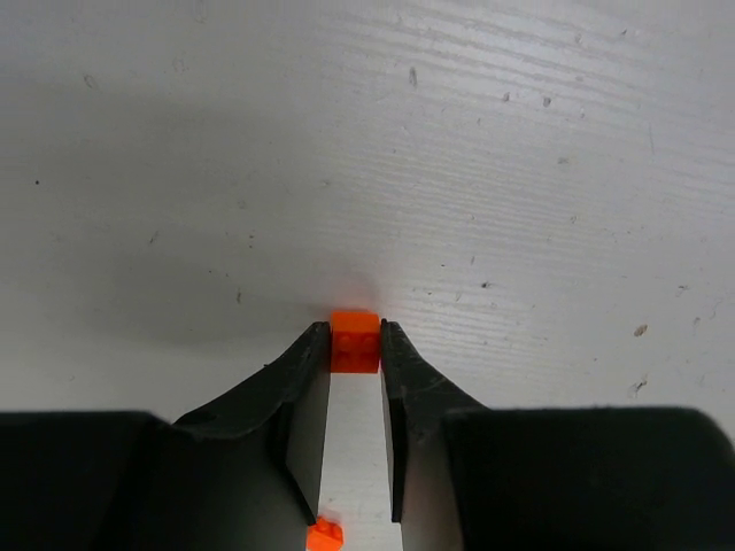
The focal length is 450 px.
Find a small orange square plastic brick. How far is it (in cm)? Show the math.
Pixel: (356, 330)
Opposite edges: (355, 312), (355, 372)
Size in the image = 372 - 312 = 60 px
True size ≈ 1.9 cm
Depth = focal length · true size / size in the image = 450 · 1.9 / 60 = 14.2 cm
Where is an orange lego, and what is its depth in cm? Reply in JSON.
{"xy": [325, 533], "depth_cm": 18.4}
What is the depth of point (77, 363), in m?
0.148
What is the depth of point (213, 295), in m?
0.146
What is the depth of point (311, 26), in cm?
12.3
